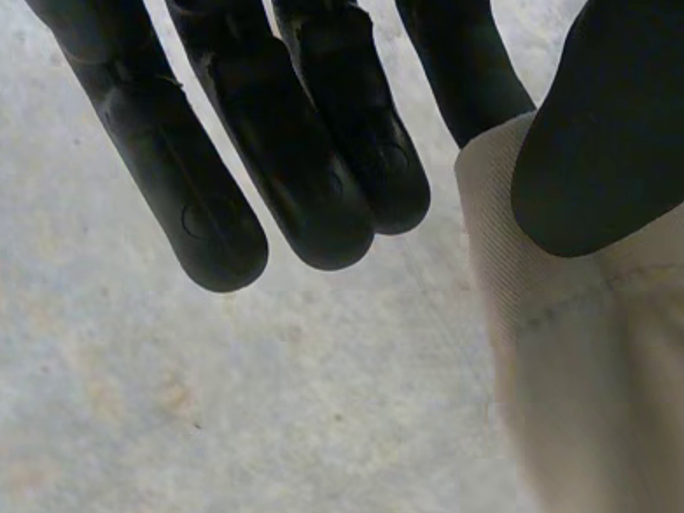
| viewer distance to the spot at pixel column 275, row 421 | 61.4 cm |
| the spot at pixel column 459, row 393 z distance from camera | 62.2 cm |
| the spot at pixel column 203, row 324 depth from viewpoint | 63.4 cm |
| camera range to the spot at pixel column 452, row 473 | 60.5 cm |
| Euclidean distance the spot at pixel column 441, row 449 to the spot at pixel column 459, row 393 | 5.3 cm |
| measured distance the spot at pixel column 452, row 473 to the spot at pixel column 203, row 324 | 26.0 cm |
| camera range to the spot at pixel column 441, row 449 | 61.0 cm |
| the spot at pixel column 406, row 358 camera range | 62.9 cm |
